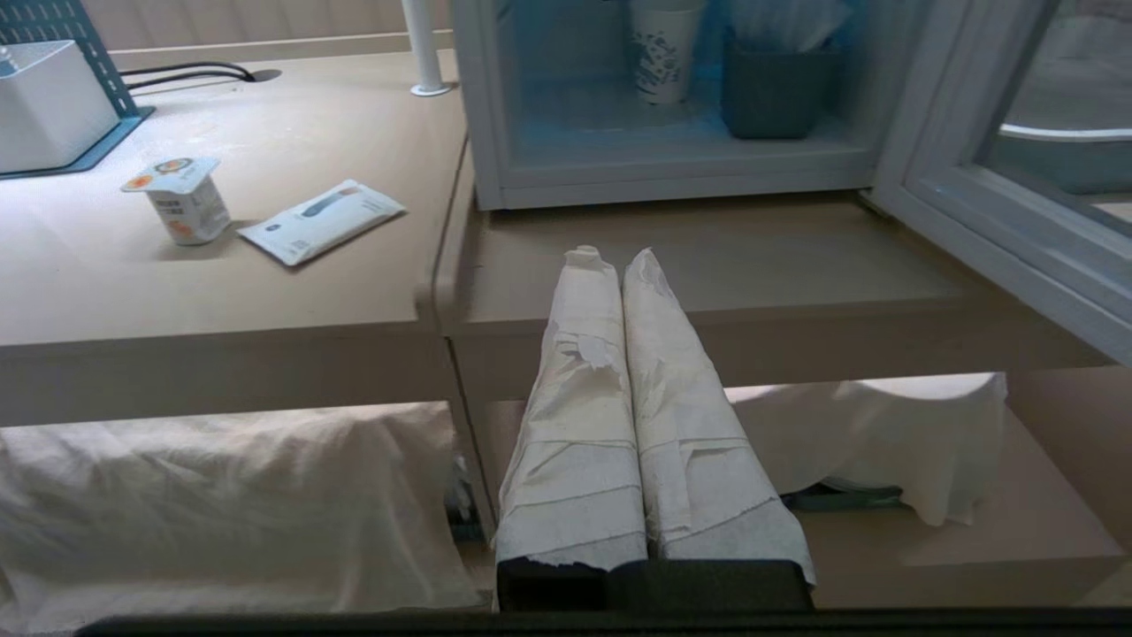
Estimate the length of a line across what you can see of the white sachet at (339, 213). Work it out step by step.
True size ≈ 11.8 cm
Edge pixels: (264, 249), (382, 194)
Apparent size = sqrt((382 - 264)^2 + (249 - 194)^2) = 130 px
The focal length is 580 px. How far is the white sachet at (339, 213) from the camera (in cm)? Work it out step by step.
Distance from the camera = focal length * true size / apparent size = 580 * 11.8 / 130 = 52.6 cm
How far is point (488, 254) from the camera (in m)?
0.49
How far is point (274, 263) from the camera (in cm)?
49.3
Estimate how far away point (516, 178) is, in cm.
49.6
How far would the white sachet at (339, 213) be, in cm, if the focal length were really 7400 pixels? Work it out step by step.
Distance from the camera = focal length * true size / apparent size = 7400 * 11.8 / 130 = 671.7 cm
